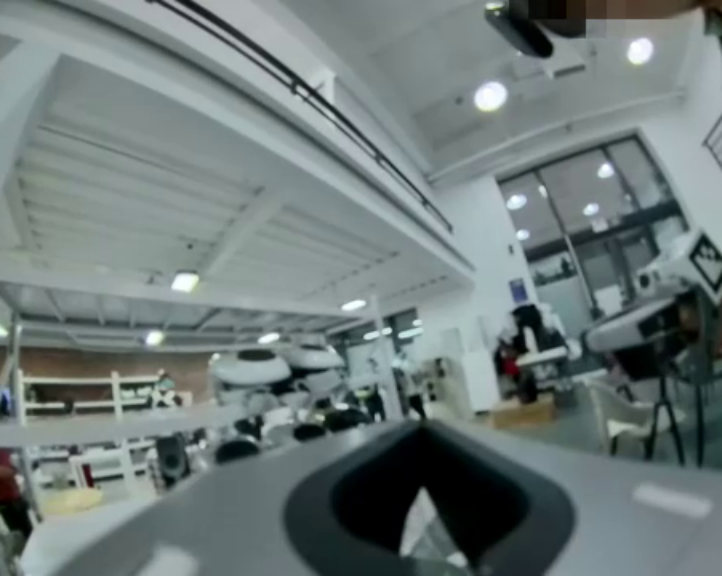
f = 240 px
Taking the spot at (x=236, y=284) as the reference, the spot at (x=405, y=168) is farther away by 0.82 m.
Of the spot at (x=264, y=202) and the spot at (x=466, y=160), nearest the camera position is the spot at (x=264, y=202).
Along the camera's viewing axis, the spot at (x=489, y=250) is 4.18 m out.
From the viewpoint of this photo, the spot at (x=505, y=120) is 3.85 m away.
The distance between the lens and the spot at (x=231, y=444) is 0.90 m.
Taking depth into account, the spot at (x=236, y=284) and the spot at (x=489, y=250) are 4.30 m apart.
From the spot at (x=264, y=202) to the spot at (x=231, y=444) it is 1.57 m.
